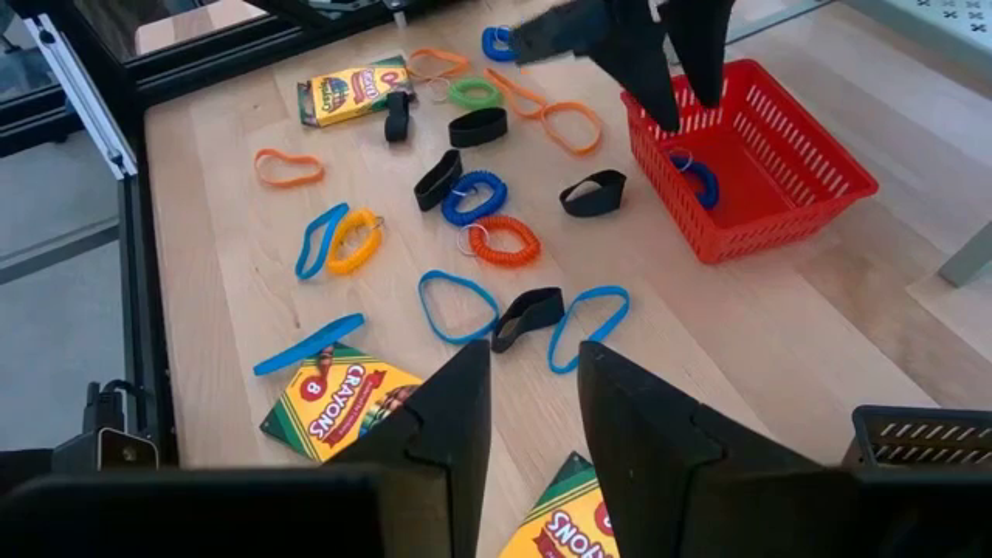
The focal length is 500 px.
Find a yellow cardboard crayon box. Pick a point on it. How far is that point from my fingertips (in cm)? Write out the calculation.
Where the fingertips would meet: pixel (542, 362), depth ≈ 10.9 cm
Yellow cardboard crayon box: pixel (349, 388), depth ≈ 32.2 cm
Forward = object depth - fingertip depth = 32.2 - 10.9 = 21.3 cm
Right of the fingertips ≈ -10.3 cm
Down from the fingertips ≈ 5.3 cm
Distance = sqrt(forward^2 + right^2 + down^2) = sqrt(21.3^2 + (-10.3)^2 + 5.3^2) = 24.2 cm
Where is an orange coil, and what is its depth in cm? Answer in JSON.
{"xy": [518, 258], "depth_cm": 37.2}
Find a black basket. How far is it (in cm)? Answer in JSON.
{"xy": [907, 436], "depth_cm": 24.6}
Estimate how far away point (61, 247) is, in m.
1.603
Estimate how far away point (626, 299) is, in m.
0.347
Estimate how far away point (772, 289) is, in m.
0.344
